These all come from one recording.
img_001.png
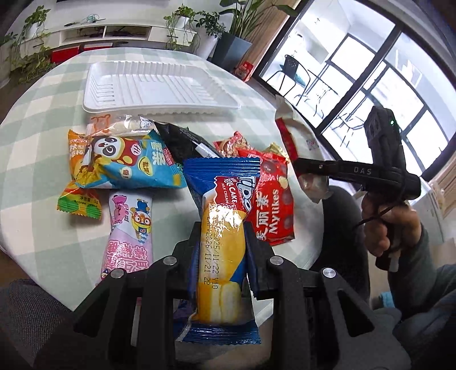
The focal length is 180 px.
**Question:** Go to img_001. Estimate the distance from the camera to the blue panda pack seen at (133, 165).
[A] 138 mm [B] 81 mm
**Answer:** A

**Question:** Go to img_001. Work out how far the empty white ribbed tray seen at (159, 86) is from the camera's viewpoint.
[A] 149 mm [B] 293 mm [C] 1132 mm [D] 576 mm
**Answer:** B

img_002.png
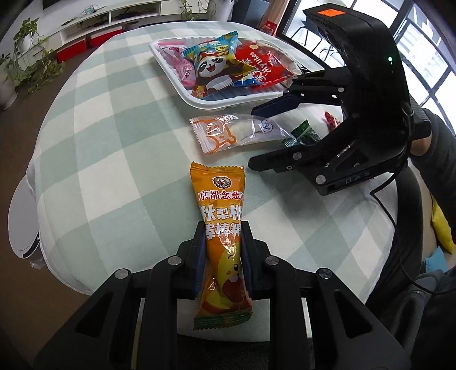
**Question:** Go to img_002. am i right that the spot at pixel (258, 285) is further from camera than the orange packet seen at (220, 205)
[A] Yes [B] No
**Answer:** B

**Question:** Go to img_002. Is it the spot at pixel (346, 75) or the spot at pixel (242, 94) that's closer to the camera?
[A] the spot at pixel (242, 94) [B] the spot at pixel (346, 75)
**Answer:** B

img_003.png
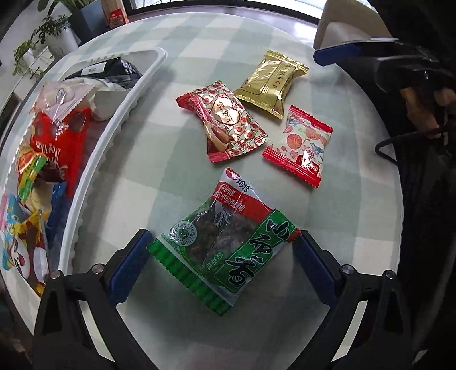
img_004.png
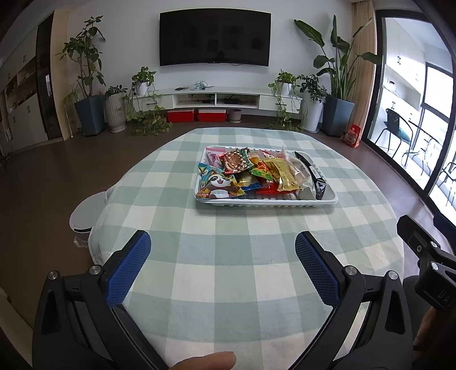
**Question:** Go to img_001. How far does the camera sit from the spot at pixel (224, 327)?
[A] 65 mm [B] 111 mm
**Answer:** A

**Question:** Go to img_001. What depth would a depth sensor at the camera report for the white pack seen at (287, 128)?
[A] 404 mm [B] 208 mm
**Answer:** B

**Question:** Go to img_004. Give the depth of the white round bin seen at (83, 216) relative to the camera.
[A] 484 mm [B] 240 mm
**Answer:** A

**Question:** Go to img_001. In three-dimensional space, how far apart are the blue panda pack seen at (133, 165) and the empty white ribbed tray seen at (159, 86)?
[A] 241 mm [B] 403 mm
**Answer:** A

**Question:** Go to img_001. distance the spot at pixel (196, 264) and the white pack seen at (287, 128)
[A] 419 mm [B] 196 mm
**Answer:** B

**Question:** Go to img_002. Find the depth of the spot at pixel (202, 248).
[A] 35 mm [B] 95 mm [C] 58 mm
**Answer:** B

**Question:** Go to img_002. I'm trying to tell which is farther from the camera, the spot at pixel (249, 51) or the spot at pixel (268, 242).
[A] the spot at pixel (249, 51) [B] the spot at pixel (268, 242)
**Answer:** A

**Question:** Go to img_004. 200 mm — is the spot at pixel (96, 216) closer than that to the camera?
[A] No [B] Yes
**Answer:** A

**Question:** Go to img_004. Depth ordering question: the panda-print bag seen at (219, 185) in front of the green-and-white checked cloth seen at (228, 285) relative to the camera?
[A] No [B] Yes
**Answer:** A

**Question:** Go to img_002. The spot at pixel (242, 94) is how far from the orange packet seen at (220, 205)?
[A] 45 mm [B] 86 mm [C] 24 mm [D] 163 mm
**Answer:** D

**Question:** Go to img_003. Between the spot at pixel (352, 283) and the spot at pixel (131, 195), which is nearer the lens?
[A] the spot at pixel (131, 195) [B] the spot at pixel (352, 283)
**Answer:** B

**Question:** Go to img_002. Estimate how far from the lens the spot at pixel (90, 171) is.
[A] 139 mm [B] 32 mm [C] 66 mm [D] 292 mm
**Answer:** A

